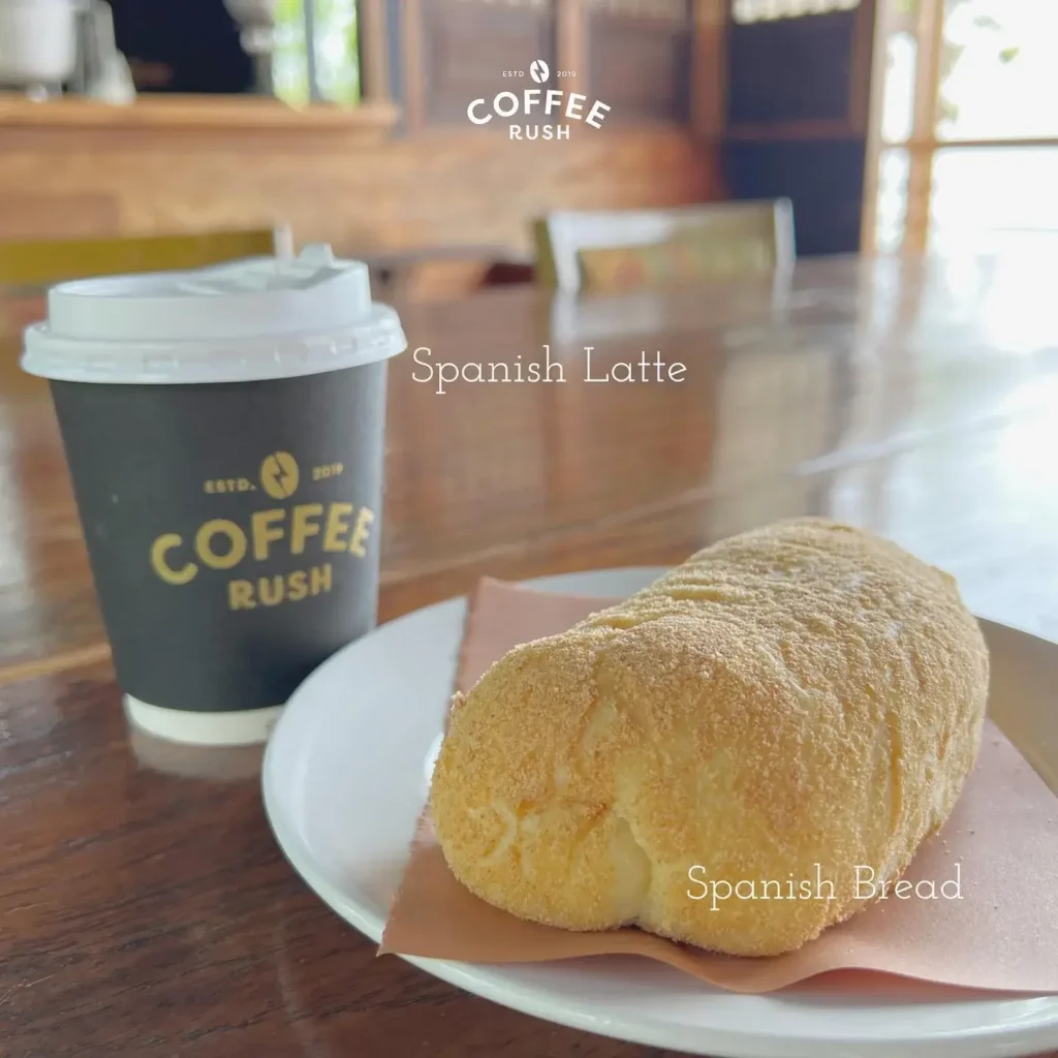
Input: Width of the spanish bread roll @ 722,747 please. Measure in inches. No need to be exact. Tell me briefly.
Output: 3 inches
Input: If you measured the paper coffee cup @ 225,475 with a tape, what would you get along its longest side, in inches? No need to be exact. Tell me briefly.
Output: My estimate is 4 inches.
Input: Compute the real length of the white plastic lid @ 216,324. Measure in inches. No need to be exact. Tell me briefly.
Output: Approximately 3 inches.
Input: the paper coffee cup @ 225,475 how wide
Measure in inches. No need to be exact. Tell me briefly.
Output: Best guess: 3 inches.
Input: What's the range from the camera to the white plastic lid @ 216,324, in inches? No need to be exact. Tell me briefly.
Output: It's 15 inches away.
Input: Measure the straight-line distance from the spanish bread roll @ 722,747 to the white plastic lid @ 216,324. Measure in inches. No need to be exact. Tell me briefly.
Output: Roughly 6 inches in a straight line.
